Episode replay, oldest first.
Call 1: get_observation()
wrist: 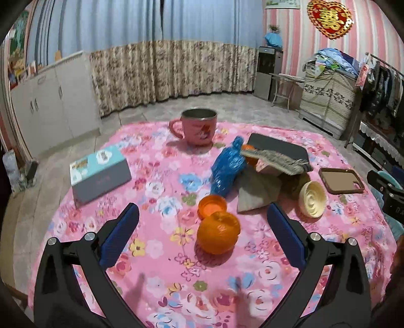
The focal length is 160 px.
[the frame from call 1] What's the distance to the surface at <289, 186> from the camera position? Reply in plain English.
Depth: 230mm.
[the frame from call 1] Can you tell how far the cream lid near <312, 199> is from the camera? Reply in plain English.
Around 205mm.
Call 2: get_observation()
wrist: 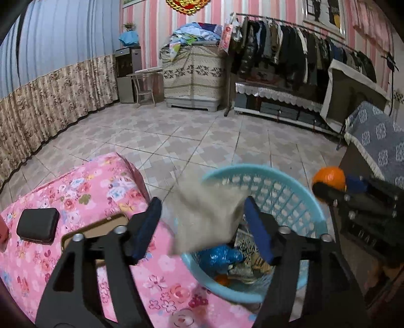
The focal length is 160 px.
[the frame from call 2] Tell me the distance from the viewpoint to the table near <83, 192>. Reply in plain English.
Estimated at 255mm.
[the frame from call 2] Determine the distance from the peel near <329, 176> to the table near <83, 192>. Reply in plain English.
Somewhere around 413mm.
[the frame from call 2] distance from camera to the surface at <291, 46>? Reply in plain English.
Maybe 1102mm.
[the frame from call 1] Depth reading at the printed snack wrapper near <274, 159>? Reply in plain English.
Around 199mm.
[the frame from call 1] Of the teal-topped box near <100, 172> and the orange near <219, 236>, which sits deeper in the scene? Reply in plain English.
I'd go with the teal-topped box.
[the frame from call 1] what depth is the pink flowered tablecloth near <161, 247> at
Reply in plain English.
Roughly 166mm.
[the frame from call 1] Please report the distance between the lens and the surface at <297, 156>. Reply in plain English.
The camera is 302mm from the surface at <297, 156>.
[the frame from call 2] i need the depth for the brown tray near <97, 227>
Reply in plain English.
Roughly 199mm from the viewpoint.
